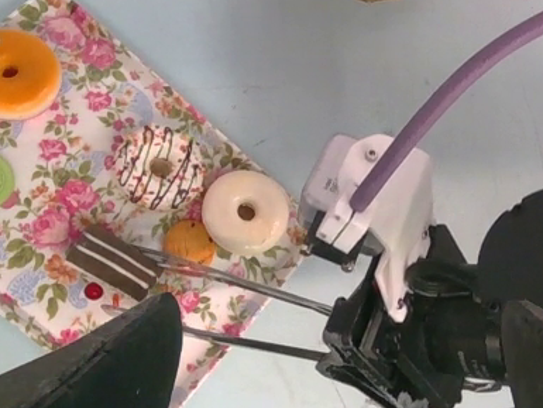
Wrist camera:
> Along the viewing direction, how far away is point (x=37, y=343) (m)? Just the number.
0.469
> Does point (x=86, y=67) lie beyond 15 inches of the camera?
Yes.
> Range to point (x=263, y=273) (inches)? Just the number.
20.2
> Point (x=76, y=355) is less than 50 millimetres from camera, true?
No.
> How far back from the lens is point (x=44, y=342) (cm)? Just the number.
46.1
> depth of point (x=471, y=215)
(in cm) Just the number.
57.0
